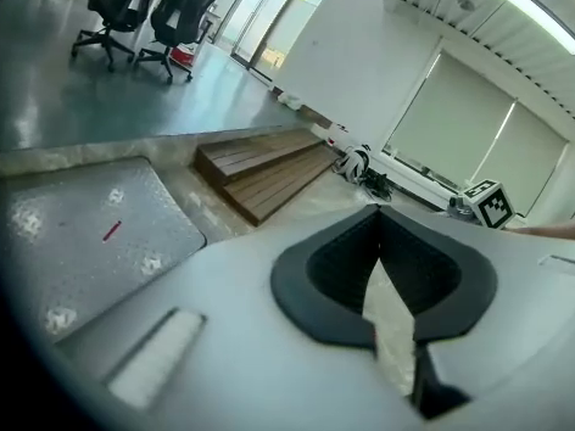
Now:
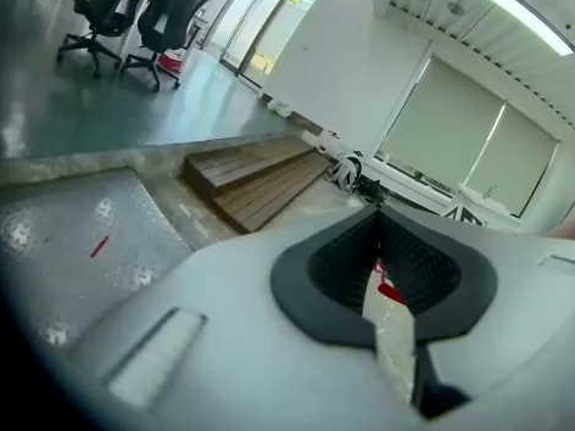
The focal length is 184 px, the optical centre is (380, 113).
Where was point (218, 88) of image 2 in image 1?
[230, 81]
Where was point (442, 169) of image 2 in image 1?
[449, 165]
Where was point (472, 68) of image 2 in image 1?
[482, 65]
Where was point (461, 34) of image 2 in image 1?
[471, 30]
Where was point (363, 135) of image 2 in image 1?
[371, 129]
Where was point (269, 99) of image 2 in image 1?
[280, 92]
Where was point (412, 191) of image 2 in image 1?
[418, 186]
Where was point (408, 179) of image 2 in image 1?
[415, 174]
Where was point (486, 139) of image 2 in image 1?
[494, 136]
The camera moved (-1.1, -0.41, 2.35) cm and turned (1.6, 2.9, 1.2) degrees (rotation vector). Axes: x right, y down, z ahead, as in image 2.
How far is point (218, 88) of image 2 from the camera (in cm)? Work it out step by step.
In image 1: (230, 81)
Lens distortion: too large to triangulate
Estimated depth ≈ 213.9 cm
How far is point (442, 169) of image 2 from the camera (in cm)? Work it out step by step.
In image 1: (449, 165)
Lens distortion: small
Corrected for the turn = (449, 165) rotated by (-1.6, -2.9, -1.2) degrees = (440, 168)
Disparity in x = 440 - 442 = -2 px, too small to triangulate
Estimated depth ≈ 320.8 cm
